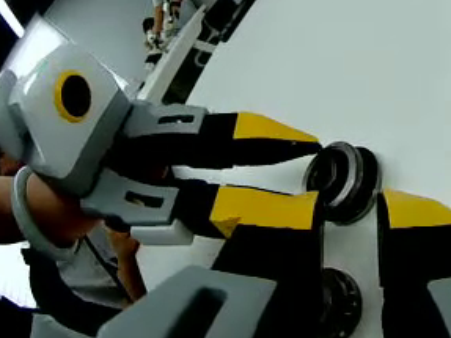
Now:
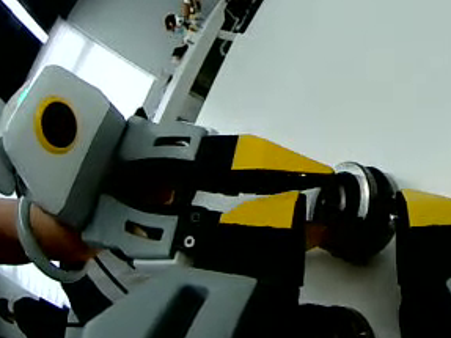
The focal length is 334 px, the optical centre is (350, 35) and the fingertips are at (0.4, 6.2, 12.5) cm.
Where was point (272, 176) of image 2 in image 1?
[267, 145]
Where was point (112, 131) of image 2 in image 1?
[119, 109]
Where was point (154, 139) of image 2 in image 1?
[158, 118]
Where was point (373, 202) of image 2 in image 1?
[359, 178]
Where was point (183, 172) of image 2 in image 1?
[186, 147]
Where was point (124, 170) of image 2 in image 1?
[127, 146]
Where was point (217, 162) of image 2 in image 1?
[218, 137]
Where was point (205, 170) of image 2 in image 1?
[206, 143]
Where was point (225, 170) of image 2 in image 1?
[226, 142]
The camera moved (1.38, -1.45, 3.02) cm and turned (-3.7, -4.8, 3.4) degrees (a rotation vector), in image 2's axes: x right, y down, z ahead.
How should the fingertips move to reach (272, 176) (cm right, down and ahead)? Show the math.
Match in image 1: (267, 145)
Lens distortion: too large to triangulate
Estimated depth ≈ 13.6 cm
Right of the camera ≈ -3.5 cm
Down from the camera ≈ 6.3 cm
From the fingertips = (right, down, depth) - fingertips = (-3.5, 6.3, 13.6) - (0.4, 6.2, 12.5) = (-3.9, 0.1, 1.1) cm
Would closing now pinch that exact spot? maybe
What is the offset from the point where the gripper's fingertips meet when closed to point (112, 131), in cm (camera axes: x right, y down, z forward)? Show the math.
Match in image 1: (119, 109)
Lens distortion: too large to triangulate
Estimated depth ≈ 13.4 cm
Right of the camera ≈ -12.2 cm
Down from the camera ≈ 4.9 cm
From the fingertips = (right, down, depth) - fingertips = (-12.2, 4.9, 13.4) - (0.4, 6.2, 12.5) = (-12.6, -1.3, 0.9) cm
Would closing now pinch that exact spot? no
